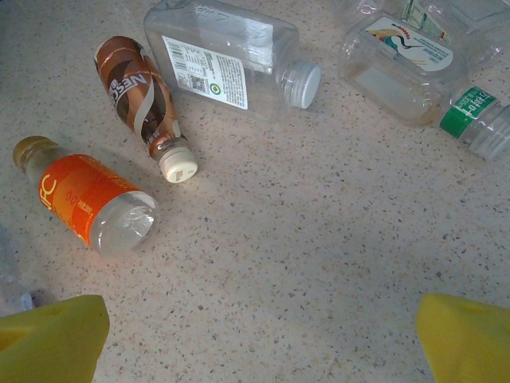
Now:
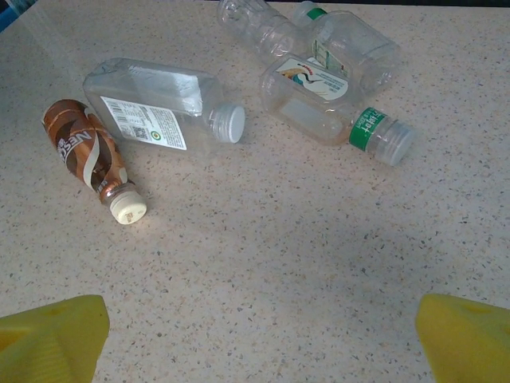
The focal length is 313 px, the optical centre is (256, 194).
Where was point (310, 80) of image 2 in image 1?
[406, 45]
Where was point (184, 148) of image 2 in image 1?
[245, 107]
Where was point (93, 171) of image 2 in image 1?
[145, 120]
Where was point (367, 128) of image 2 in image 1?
[470, 111]
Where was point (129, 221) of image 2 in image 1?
[177, 180]
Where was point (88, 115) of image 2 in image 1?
[143, 56]
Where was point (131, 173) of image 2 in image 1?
[183, 128]
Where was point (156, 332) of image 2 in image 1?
[197, 304]
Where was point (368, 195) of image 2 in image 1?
[452, 189]
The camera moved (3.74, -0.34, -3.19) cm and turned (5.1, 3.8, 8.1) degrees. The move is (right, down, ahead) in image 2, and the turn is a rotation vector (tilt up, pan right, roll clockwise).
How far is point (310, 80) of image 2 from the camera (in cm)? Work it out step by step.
In image 1: (406, 45)
Lens distortion: small
Corrected for the turn = (406, 45) rotated by (-5.1, -3.8, -8.1) degrees = (357, 64)
Disparity in x = 357 - 310 = 47 px
Pixels from centre = 357 - 256 = 101 px
Depth = (focal length * move right - pixels from centre * move ahead) / disparity = (313 * 3.74 - 101 * (-3.19)) / 47 = (1170.62 - (-322.19)) / 47 = 1492.81 / 47 = 31.8 cm
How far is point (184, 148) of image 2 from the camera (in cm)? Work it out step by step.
In image 1: (245, 107)
Lens distortion: small
Corrected for the turn = (245, 107) rotated by (-5.1, -3.8, -8.1) degrees = (215, 140)
Disparity in x = 215 - 184 = 31 px
Pixels from centre = 215 - 256 = -41 px
Depth = (focal length * move right - pixels from centre * move ahead) / disparity = (313 * 3.74 - (-41) * (-3.19)) / 31 = (1170.62 - 130.79) / 31 = 1039.83 / 31 = 33.5 cm
